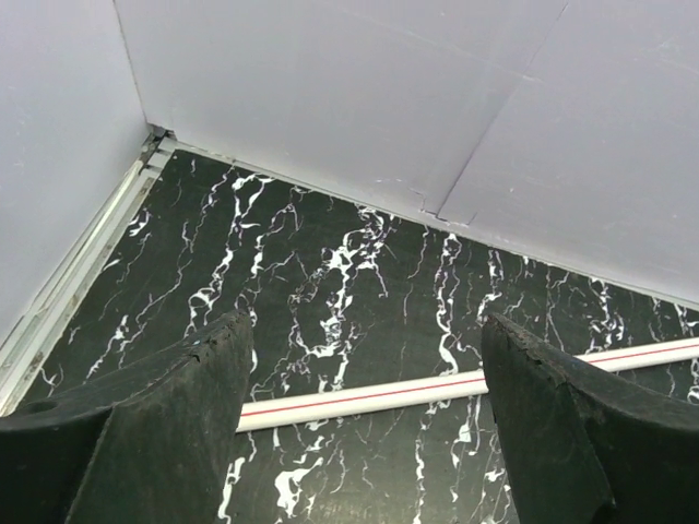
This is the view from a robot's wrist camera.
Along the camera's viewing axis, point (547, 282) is 608 millimetres out.
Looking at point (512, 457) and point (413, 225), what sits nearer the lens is point (512, 457).
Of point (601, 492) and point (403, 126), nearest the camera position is point (601, 492).
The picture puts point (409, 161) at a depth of 559 millimetres.
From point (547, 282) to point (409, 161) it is 245 millimetres.
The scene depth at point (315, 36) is 461 millimetres.
